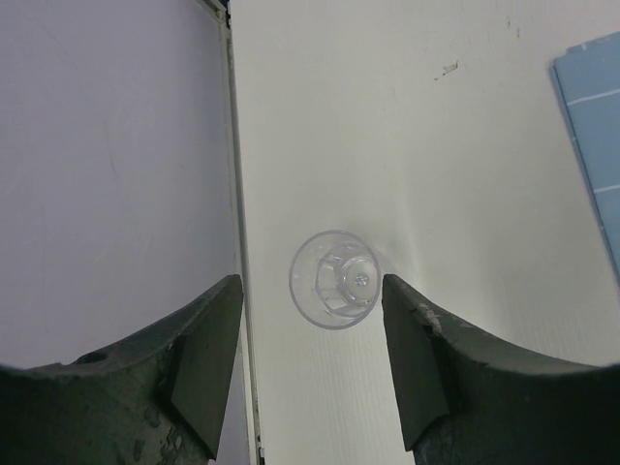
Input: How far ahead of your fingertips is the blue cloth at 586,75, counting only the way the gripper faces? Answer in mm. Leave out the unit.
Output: 241
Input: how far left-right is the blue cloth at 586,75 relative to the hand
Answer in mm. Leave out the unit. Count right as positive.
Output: 248
